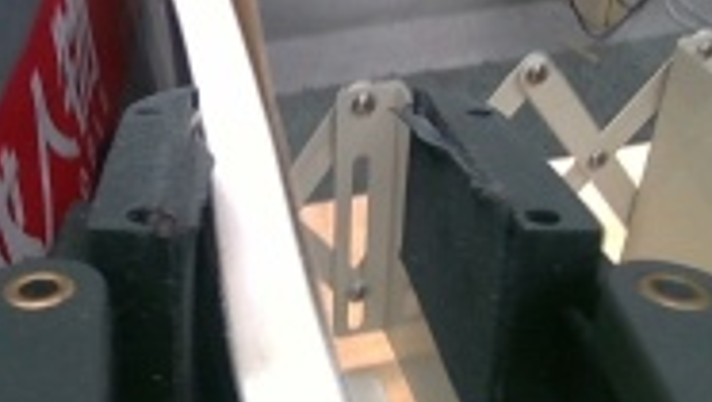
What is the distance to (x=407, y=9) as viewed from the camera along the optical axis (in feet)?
6.175

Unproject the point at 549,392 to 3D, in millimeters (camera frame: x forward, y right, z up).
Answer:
(83, 17, -18)

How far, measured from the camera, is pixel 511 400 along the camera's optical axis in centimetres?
8.3

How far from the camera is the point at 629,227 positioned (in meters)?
0.396

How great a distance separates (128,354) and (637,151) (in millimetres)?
396

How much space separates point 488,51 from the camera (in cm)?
175.8

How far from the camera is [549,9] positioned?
1.892m

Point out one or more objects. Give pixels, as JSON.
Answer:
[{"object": "red-covered book", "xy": [21, 128]}, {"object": "cream-paged book", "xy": [250, 285]}]

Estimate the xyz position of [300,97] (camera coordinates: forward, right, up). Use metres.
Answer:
(1.627, -0.112, 0.204)

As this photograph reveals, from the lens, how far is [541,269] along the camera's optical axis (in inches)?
3.04

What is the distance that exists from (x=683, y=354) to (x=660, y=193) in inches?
12.57

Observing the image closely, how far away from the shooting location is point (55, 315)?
0.210 ft

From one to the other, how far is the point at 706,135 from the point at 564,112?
0.050m

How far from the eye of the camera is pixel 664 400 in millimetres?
62
